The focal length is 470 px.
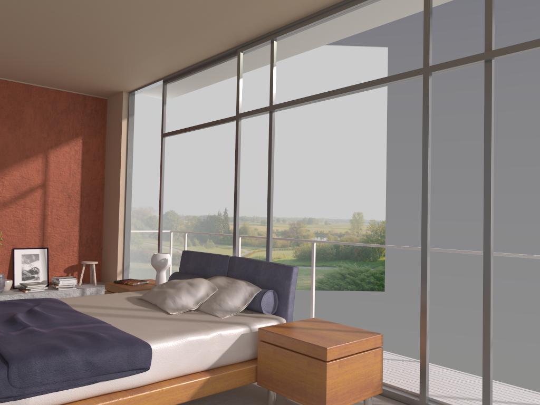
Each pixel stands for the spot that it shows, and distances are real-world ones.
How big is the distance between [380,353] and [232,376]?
3.24ft

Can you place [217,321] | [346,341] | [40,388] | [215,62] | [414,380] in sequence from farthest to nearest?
[215,62], [414,380], [217,321], [346,341], [40,388]

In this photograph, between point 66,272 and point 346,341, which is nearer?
point 346,341

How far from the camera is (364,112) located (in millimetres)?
24270

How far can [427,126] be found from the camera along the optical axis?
131 inches

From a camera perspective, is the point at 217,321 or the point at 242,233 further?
the point at 242,233

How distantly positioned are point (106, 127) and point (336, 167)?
17.8 meters

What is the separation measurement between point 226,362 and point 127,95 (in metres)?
5.06

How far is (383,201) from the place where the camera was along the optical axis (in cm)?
2416

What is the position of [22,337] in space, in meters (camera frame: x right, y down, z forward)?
(-1.43, 0.78, 2.70)

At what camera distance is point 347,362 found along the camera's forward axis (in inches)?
113

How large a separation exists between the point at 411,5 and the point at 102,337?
139 inches

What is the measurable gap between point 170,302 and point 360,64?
2279 cm

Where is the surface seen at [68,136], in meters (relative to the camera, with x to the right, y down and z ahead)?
(-3.01, -0.98, 7.00)

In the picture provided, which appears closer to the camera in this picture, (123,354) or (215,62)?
(123,354)

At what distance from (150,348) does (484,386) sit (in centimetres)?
211

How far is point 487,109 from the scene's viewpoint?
304 cm

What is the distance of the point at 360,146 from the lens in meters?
24.2

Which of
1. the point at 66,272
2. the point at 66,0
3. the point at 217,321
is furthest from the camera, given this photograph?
the point at 66,272

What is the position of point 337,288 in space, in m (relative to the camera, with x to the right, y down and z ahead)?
(3.44, 4.41, 23.92)

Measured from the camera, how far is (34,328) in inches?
111

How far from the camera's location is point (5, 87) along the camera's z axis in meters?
6.45

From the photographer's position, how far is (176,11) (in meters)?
4.21
